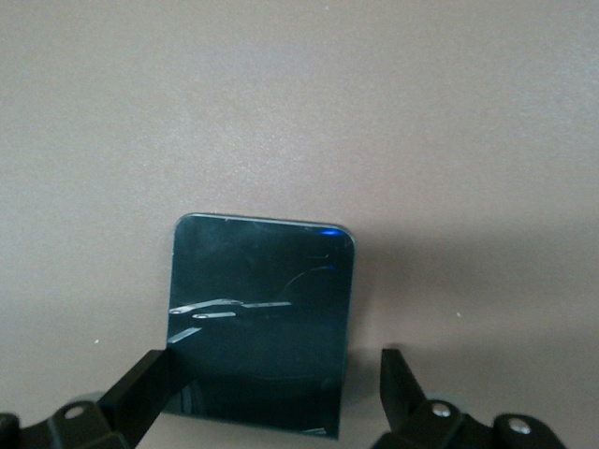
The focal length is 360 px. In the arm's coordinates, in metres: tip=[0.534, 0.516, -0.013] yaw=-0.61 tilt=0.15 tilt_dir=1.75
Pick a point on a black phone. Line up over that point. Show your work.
Black phone: at (263, 310)
Going straight down, the gripper lands at: (278, 357)
Offset right in the picture: about -0.002 m
Offset up in the picture: about 0.027 m
Picture right, in the arm's axes = (cos(yaw), sin(yaw)) = (cos(-0.61), sin(-0.61)) = (0.820, -0.573)
Picture up, in the arm's axes = (-sin(yaw), cos(yaw)) = (0.573, 0.820)
Move = offset right * picture right + offset up * picture up = -0.002 * (0.820, -0.573) + 0.027 * (0.573, 0.820) = (0.014, 0.023) m
Goal = tip + move = (0.534, 0.516) + (0.014, 0.023) = (0.548, 0.539) m
Length of the move = sqrt(0.014^2 + 0.023^2) = 0.027 m
Lined up before the move (within 0.02 m)? 0.027 >= 0.02, so no
